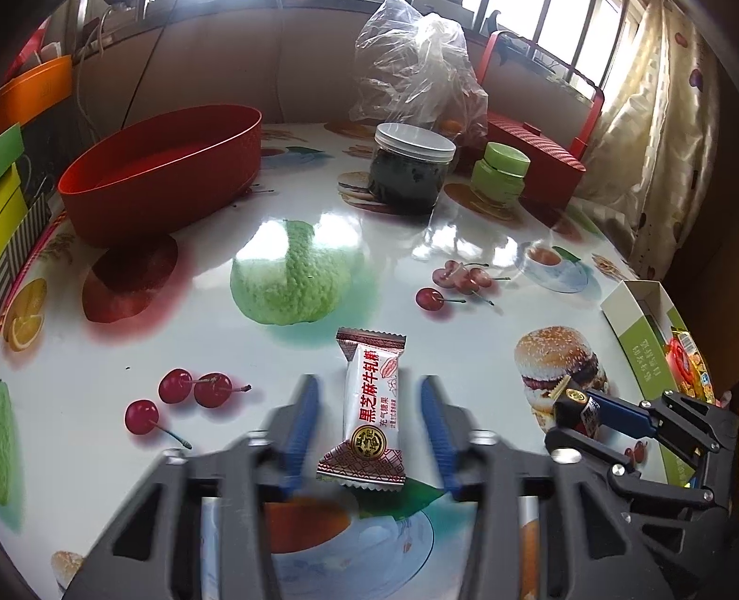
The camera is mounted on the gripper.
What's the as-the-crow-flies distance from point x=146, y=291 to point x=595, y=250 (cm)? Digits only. 46.9
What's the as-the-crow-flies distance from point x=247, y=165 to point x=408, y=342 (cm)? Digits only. 19.1
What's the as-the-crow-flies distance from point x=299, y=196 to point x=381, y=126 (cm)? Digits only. 9.2
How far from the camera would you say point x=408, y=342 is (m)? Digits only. 0.154
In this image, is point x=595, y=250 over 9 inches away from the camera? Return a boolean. True
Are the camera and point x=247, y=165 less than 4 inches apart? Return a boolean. False
